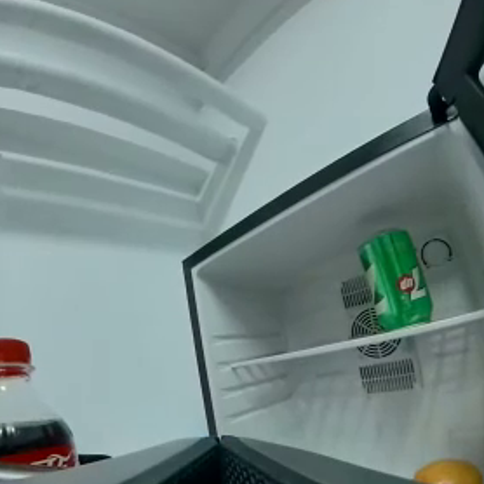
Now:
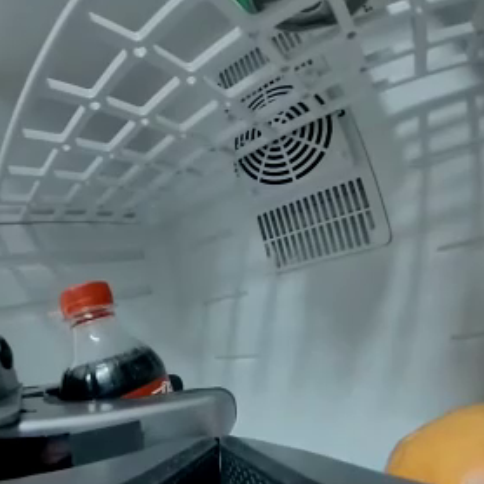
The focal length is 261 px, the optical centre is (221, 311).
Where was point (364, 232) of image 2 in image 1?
[411, 382]
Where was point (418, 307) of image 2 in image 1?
[432, 417]
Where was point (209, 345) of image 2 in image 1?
[325, 427]
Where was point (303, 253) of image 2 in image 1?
[382, 388]
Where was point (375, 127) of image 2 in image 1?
[420, 336]
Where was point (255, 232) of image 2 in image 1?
[357, 375]
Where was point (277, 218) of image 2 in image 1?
[370, 370]
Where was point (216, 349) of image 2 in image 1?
[329, 429]
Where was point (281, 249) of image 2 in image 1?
[370, 385]
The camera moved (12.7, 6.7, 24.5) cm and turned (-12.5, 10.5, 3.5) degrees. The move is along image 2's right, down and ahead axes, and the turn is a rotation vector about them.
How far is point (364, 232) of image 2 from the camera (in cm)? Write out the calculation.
Match in image 1: (411, 382)
Lens distortion: too large to triangulate
Estimated depth ≈ 16.7 cm
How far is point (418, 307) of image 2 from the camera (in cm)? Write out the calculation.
Match in image 1: (432, 417)
Lens distortion: too large to triangulate
Estimated depth ≈ 15.4 cm
